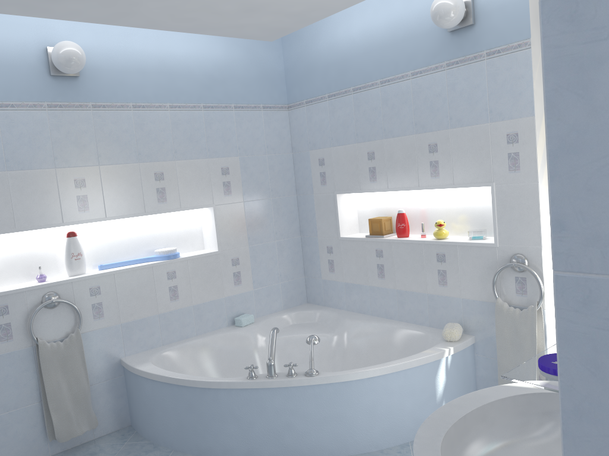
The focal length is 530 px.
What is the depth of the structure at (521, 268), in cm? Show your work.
Endpoints: (519, 255), (538, 309)
Actual span ≈ 30.9 cm
Span in pixels = √((538 − 519)² + (309 − 255)²) = 57 px
Distance = focal length × actual span / span in pixels = 530 × 30.9 / 57 = 287.3 cm
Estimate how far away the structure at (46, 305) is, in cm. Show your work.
Endpoints: (29, 319), (82, 319)
Actual span ≈ 30.5 cm
Span in pixels = 82 − 29 = 53 px
Distance = focal length × actual span / span in pixels = 530 × 30.5 / 53 = 305.0 cm
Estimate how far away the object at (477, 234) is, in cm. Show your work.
Endpoints: (468, 235), (486, 234)
Actual span ≈ 11.0 cm
Span in pixels = √((486 − 468)² + (235 − 234)²) = 18 px
Distance = focal length × actual span / span in pixels = 530 × 11.0 / 18 = 323.9 cm
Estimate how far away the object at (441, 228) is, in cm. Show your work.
Endpoints: (441, 219), (441, 239)
Actual span ≈ 12.4 cm
Span in pixels = 239 − 219 = 20 px
Distance = focal length × actual span / span in pixels = 530 × 12.4 / 20 = 328.6 cm
